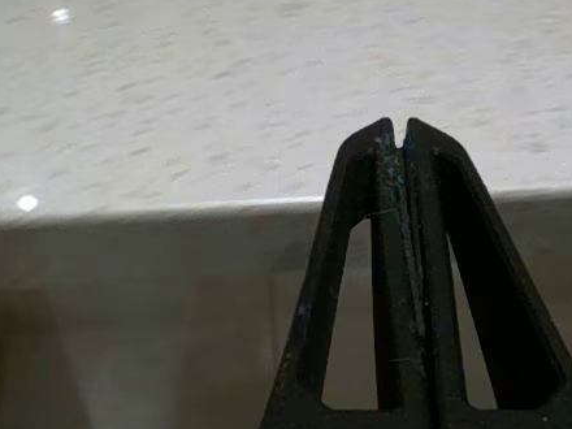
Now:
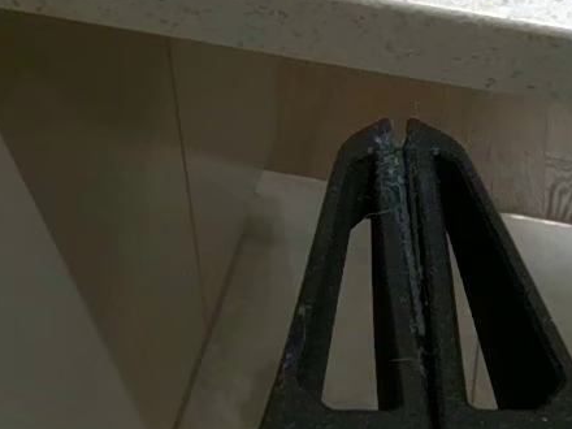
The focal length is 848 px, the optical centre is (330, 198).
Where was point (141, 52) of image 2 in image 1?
out of view
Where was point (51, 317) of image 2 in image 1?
out of view
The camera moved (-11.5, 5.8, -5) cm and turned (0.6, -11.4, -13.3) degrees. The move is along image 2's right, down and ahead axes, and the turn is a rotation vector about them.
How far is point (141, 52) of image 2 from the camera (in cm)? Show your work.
In image 1: out of view, so can't triangulate
Depth by eye ≈ 61.0 cm
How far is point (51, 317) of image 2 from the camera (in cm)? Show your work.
In image 1: out of view, so can't triangulate
Depth by eye ≈ 55.0 cm
